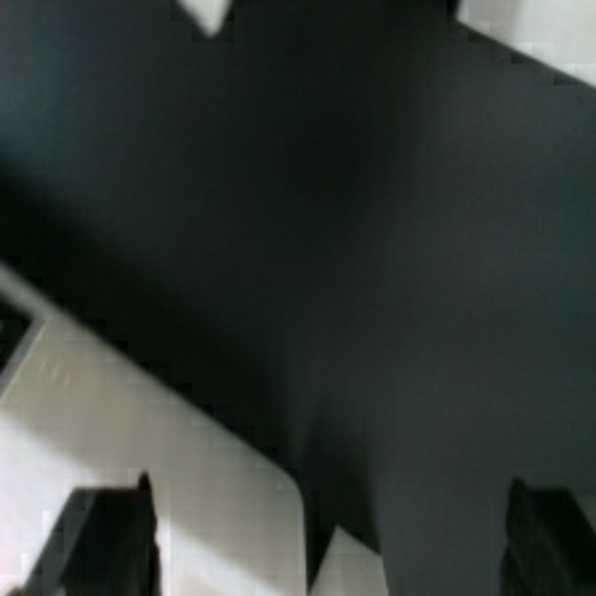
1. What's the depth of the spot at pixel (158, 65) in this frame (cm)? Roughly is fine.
11 centimeters
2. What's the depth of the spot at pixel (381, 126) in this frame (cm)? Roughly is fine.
12 centimeters
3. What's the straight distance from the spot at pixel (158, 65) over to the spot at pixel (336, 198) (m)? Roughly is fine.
0.05 meters
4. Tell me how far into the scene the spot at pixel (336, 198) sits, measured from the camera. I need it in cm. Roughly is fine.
13 centimeters
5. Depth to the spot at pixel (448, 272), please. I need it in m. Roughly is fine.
0.13 meters
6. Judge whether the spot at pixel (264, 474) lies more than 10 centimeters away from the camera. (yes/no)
Yes
